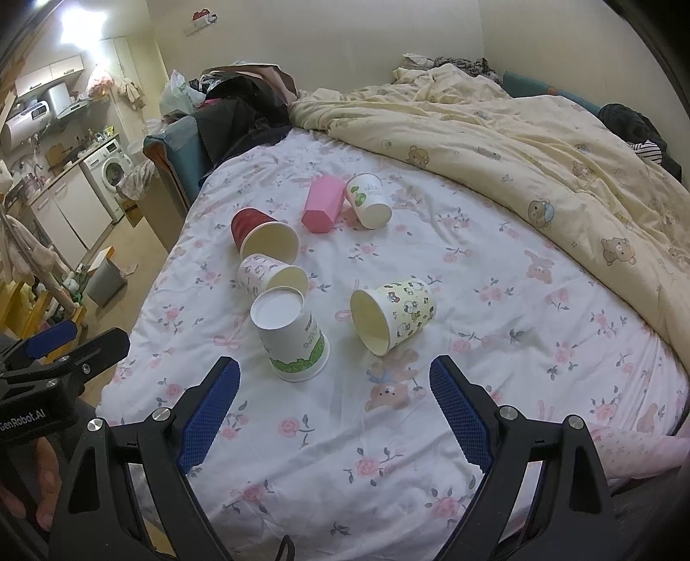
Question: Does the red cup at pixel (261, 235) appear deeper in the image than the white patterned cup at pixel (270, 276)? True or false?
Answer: true

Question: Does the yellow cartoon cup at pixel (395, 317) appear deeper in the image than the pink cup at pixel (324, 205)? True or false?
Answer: false

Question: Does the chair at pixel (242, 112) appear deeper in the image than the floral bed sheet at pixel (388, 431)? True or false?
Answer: true

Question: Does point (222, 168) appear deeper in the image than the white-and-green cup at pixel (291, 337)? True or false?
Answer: true

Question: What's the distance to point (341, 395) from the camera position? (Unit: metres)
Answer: 0.249 metres

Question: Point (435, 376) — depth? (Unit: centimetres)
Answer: 10.7 centimetres

